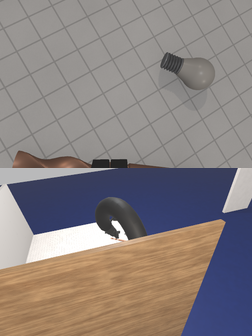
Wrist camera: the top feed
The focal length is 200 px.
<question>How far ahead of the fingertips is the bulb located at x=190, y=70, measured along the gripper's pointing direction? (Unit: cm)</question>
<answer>About 3.6 cm.</answer>
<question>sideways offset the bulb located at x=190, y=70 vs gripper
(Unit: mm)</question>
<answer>Right: 52 mm.</answer>
